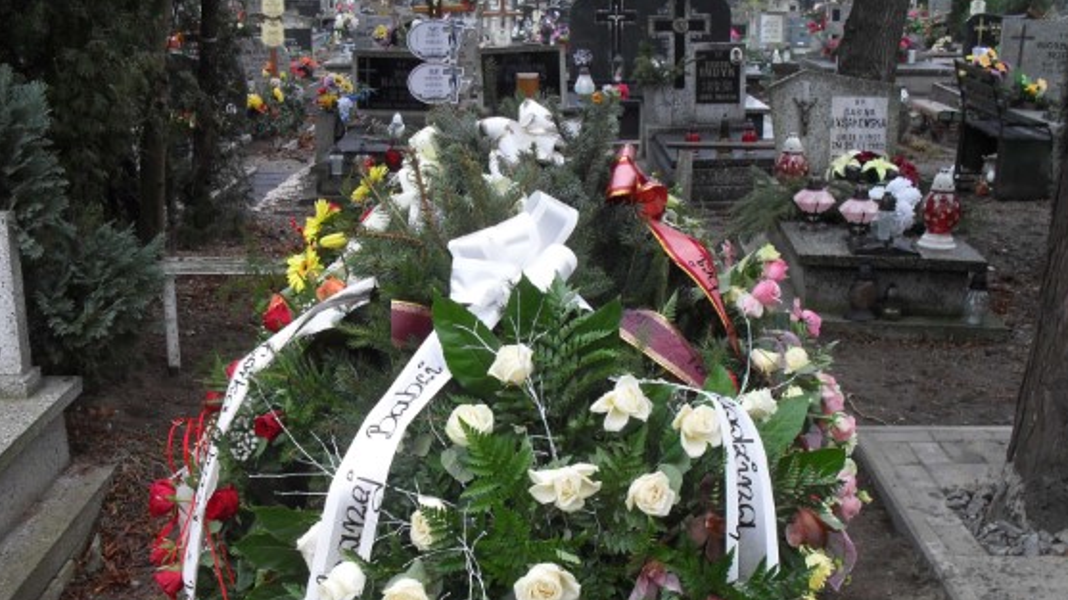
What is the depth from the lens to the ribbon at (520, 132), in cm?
288.0
